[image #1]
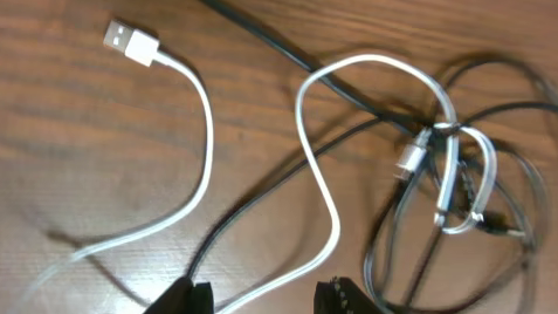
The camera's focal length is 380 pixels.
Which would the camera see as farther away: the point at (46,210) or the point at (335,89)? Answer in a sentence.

It would be the point at (335,89).

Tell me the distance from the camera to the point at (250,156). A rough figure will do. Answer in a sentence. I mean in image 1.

I'd estimate 23cm.

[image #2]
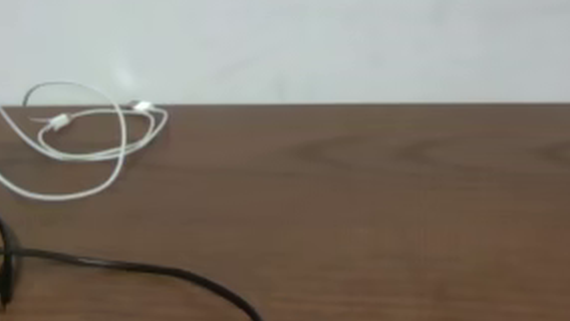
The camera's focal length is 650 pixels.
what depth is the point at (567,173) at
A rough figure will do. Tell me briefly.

Looks like 48cm.

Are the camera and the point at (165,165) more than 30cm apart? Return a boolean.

true

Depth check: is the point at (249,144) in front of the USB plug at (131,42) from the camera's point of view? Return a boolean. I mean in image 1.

false

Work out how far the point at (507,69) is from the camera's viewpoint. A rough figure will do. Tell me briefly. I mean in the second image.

About 59cm from the camera.

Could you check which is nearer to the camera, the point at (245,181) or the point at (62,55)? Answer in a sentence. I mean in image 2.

The point at (245,181) is closer to the camera.

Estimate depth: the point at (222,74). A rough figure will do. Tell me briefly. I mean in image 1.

Somewhere near 22cm.

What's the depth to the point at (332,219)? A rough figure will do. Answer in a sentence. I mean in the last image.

Its depth is about 44cm.

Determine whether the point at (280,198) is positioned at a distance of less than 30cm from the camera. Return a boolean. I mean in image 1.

true

